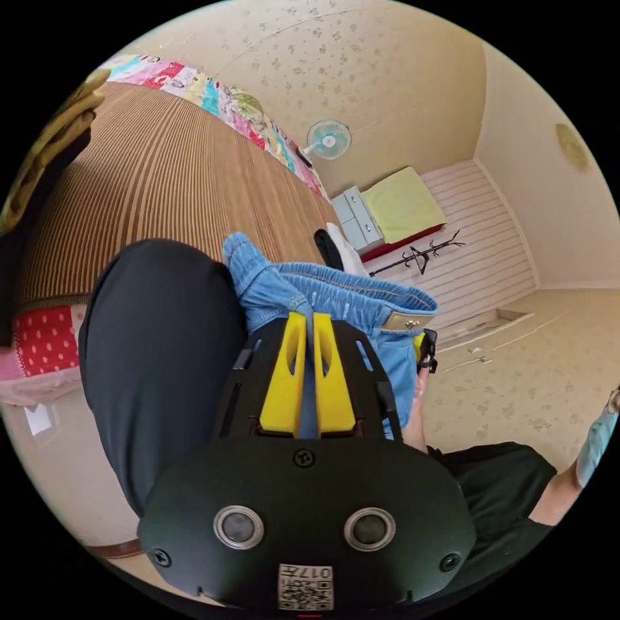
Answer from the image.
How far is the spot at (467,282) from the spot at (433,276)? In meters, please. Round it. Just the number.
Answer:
0.7
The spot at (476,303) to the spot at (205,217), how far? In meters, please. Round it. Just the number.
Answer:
4.0
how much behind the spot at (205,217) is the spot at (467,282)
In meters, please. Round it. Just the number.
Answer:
2.2
